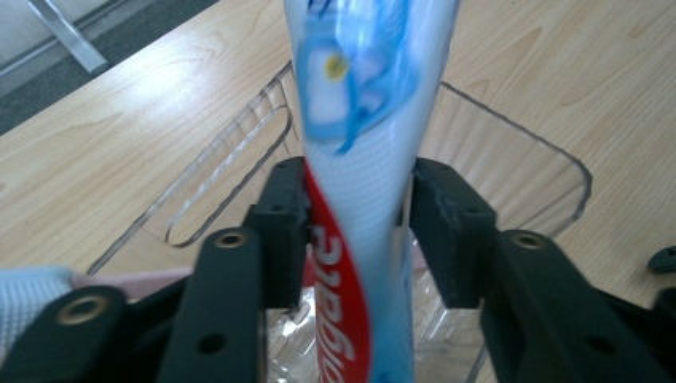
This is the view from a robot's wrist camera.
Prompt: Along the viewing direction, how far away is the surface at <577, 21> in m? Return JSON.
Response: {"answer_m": 0.264}

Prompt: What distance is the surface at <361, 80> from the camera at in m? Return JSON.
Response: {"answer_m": 0.076}

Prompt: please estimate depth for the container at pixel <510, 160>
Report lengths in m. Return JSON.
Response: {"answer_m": 0.215}

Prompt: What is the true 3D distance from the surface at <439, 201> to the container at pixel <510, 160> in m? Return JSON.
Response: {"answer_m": 0.159}

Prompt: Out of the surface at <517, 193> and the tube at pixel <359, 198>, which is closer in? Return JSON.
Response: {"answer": "tube at pixel <359, 198>"}

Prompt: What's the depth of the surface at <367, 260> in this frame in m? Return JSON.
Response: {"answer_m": 0.088}

